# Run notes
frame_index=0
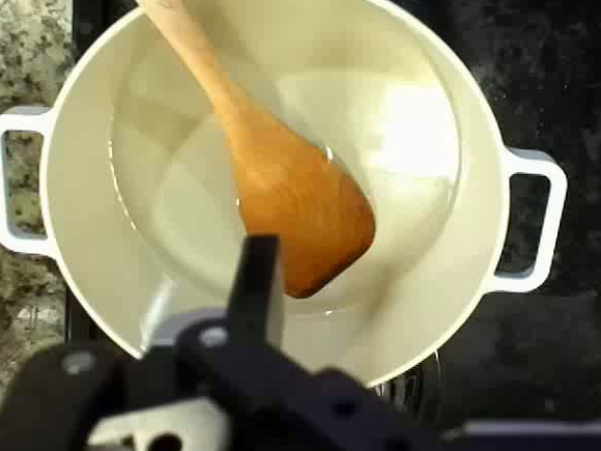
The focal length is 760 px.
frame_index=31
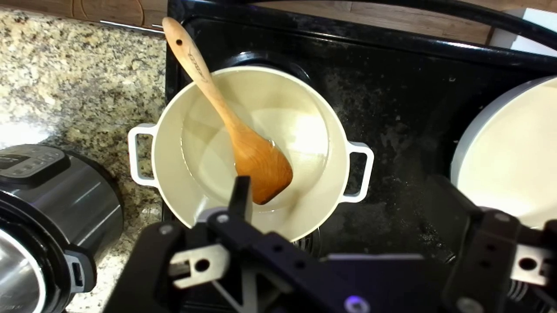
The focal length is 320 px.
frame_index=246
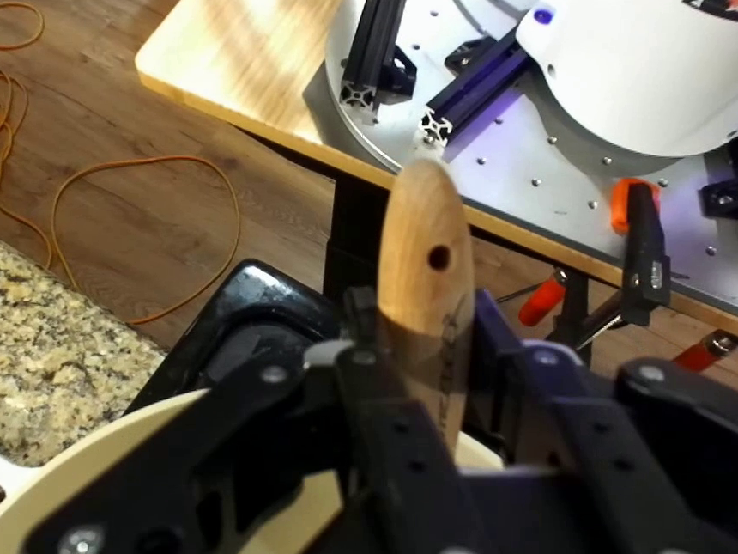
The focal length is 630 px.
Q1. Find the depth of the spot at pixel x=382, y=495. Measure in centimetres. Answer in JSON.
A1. {"result_cm": 8.6}

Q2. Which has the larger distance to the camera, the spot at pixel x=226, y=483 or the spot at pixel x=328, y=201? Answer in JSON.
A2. {"result": "spot at pixel x=328, y=201"}

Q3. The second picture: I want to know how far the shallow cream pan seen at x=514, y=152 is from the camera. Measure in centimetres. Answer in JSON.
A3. {"result_cm": 50.6}

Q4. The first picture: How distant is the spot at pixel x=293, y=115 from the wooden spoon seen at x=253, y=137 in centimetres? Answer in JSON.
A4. {"result_cm": 6.6}

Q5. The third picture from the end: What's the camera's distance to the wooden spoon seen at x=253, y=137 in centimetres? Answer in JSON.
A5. {"result_cm": 42.6}

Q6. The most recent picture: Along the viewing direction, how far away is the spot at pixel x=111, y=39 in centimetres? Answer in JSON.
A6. {"result_cm": 158.6}

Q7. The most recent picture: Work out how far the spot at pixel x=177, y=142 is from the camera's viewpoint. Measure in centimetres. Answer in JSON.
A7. {"result_cm": 146.9}

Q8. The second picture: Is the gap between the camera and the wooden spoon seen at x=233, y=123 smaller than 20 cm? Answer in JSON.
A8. {"result": false}

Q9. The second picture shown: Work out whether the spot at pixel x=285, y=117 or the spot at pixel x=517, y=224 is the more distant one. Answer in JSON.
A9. {"result": "spot at pixel x=285, y=117"}

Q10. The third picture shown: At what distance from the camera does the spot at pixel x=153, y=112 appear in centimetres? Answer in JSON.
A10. {"result_cm": 149.7}

